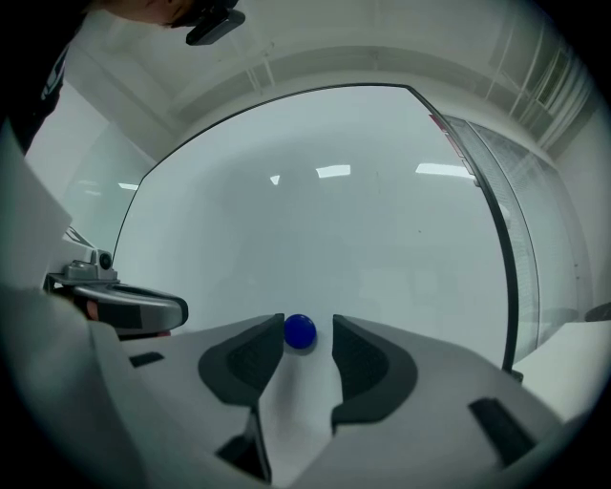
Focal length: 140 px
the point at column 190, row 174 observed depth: 0.266 m
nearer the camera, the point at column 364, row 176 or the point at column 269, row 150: the point at column 364, row 176
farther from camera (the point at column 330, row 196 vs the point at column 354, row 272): the point at column 330, row 196
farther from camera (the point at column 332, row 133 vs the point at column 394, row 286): the point at column 332, row 133
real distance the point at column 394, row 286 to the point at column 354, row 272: 0.039 m
